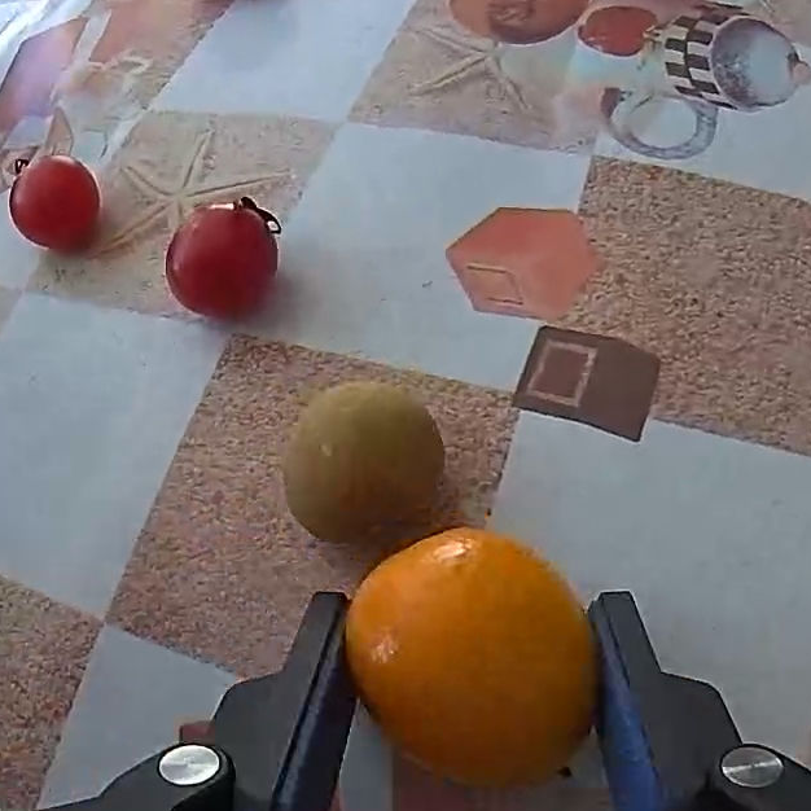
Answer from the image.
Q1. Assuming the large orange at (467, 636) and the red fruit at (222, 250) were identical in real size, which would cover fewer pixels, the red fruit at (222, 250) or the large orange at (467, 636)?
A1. the red fruit

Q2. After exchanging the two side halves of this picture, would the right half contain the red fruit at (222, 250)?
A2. yes

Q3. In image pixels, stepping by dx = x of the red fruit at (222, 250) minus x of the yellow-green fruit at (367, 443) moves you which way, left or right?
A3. left

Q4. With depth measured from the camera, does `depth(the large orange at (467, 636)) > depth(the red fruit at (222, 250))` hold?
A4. no

